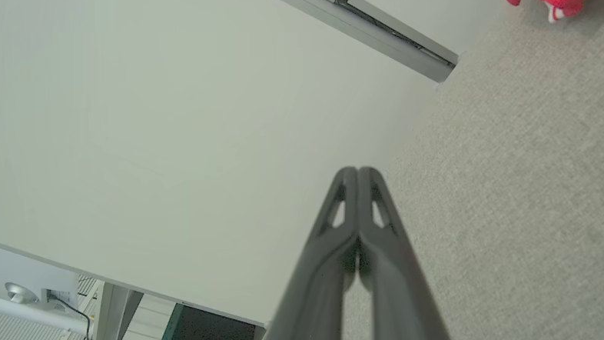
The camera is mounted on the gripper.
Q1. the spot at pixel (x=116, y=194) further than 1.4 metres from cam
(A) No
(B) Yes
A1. A

